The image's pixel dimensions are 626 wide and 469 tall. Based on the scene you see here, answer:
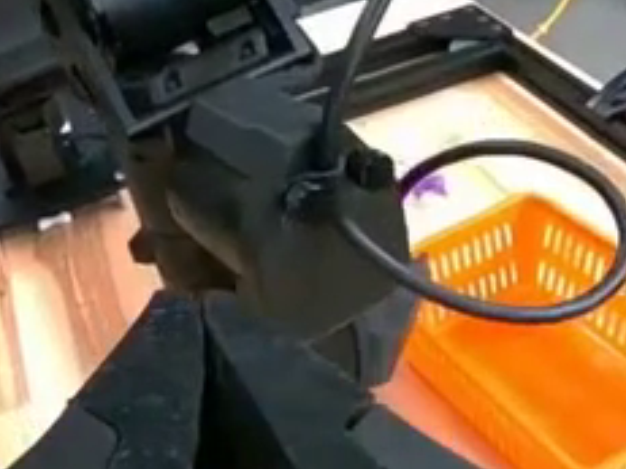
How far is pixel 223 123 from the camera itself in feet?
0.915

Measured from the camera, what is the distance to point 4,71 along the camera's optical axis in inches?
21.55

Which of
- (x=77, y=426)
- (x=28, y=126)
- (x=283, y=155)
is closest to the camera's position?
(x=77, y=426)

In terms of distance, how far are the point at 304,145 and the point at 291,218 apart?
0.073 ft

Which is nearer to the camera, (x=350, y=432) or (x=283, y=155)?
(x=350, y=432)

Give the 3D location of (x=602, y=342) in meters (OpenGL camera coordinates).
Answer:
(0.144, -0.054, -0.496)

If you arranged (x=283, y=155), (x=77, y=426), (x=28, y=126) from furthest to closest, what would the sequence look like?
1. (x=28, y=126)
2. (x=283, y=155)
3. (x=77, y=426)

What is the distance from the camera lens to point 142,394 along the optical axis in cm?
7.4

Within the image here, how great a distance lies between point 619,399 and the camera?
470 millimetres

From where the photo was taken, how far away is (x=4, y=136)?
600 millimetres

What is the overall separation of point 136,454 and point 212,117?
0.225 m

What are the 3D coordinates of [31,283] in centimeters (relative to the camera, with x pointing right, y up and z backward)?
(-19.1, -3.4, -57.6)

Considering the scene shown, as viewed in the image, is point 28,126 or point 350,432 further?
point 28,126

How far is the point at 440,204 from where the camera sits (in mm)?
601

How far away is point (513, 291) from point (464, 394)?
3.63 inches

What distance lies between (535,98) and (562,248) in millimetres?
210

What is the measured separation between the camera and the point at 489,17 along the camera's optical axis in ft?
2.435

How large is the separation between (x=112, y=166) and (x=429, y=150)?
0.748ft

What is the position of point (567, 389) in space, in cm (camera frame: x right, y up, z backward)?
(12.2, -7.6, -47.8)

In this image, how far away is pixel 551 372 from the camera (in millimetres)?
486

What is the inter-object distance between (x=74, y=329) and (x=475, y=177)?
0.933 ft

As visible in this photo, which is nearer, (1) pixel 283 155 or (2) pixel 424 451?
(2) pixel 424 451

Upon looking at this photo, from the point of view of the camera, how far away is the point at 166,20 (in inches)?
11.46
